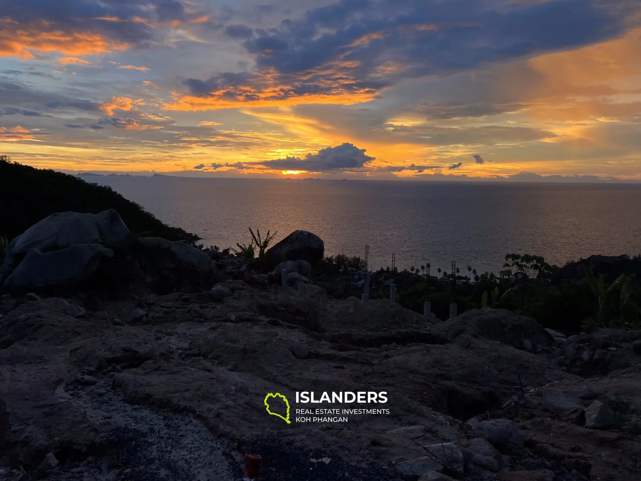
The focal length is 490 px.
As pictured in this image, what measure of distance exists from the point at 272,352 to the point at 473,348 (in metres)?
4.34

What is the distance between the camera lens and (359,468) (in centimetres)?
531

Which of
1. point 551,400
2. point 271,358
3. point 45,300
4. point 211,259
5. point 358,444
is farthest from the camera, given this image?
point 211,259

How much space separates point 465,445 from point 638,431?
2389mm

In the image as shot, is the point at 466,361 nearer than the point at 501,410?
No

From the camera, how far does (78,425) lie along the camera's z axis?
6.15m

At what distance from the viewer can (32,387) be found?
7.32 metres

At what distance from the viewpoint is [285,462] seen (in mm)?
5418

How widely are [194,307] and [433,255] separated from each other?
45725 millimetres

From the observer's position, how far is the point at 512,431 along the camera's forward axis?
6.10 meters

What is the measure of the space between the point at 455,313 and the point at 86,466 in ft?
37.9

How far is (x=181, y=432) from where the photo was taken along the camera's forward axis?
20.6ft

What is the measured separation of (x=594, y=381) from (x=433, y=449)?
4756 mm

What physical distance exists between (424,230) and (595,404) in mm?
73803

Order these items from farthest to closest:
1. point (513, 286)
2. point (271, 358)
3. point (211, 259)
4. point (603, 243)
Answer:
point (603, 243), point (513, 286), point (211, 259), point (271, 358)

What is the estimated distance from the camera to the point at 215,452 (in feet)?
19.1

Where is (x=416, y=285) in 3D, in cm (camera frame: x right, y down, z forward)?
(482, 225, 2445)

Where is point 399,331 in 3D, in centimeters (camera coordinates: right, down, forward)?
(188, 218, 1165)

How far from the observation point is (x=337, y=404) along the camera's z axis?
23.9 feet

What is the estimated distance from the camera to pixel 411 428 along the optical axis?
6.41 m

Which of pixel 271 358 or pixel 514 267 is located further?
pixel 514 267

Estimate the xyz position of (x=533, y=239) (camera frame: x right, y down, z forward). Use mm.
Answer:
(29941, -101, 68670)

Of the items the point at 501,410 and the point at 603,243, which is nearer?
the point at 501,410
